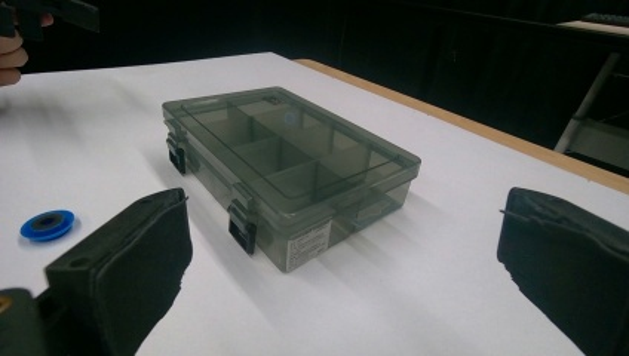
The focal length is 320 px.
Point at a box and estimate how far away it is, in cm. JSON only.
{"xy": [304, 175], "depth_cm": 23.3}
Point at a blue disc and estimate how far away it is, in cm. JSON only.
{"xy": [46, 226], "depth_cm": 21.1}
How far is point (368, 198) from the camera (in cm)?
22.0
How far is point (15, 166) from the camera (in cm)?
27.5
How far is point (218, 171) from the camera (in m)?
0.23
